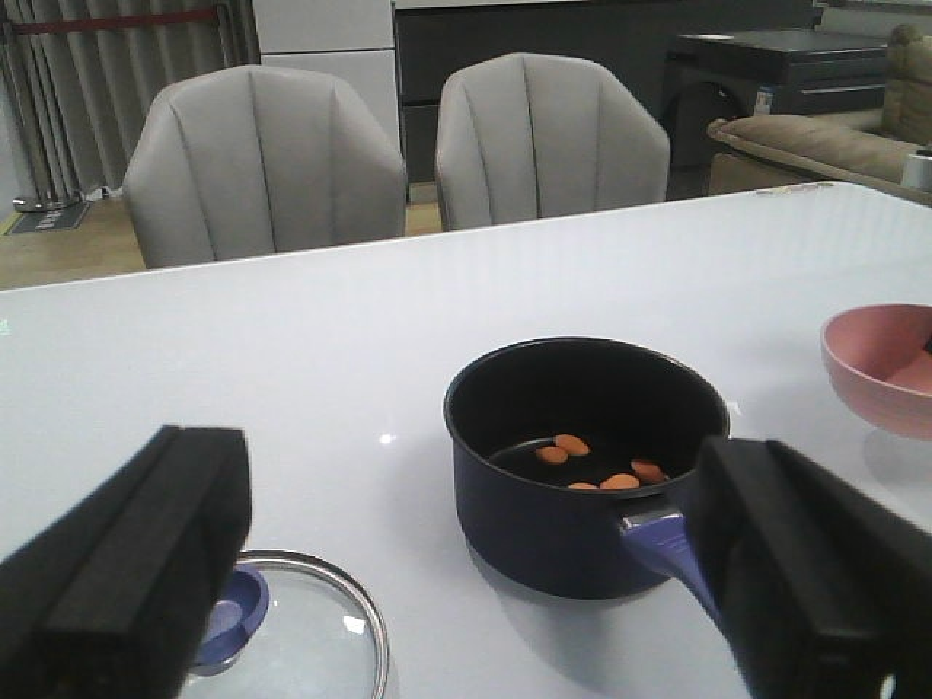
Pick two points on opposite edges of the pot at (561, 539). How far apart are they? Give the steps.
True span ≈ 17.4 cm
Edge pixels: (572, 597), (592, 337)
Span in pixels = √((592 − 572)² + (597 − 337)²) = 261 px
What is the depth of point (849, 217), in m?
0.990
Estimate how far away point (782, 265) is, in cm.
84.8
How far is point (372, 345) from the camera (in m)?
0.700
